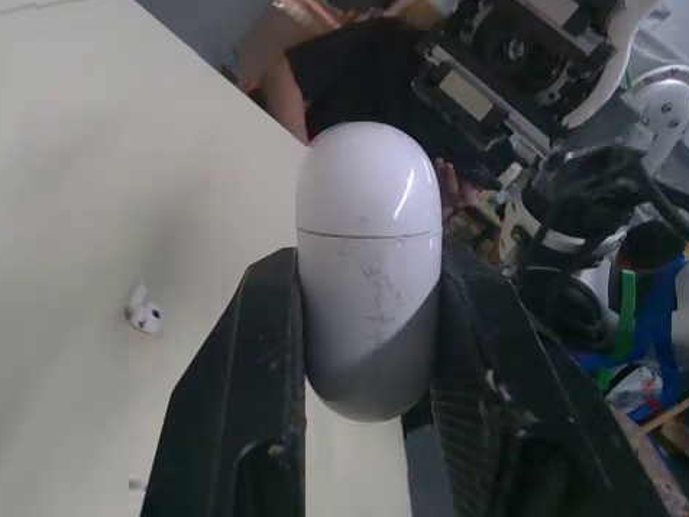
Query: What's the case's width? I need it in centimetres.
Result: ~2.0 cm
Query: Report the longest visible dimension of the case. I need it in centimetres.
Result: ~4.3 cm
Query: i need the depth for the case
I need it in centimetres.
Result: ~7.6 cm
